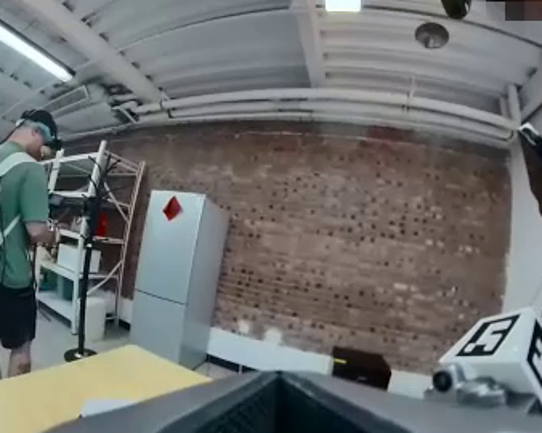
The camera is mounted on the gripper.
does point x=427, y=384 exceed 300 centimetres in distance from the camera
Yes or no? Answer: no
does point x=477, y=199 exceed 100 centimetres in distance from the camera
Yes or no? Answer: yes
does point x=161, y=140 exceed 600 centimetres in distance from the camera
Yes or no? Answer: no
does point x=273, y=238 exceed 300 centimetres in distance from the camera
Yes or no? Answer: no
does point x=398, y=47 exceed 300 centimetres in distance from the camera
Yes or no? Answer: no
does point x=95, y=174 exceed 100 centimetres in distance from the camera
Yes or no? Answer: yes
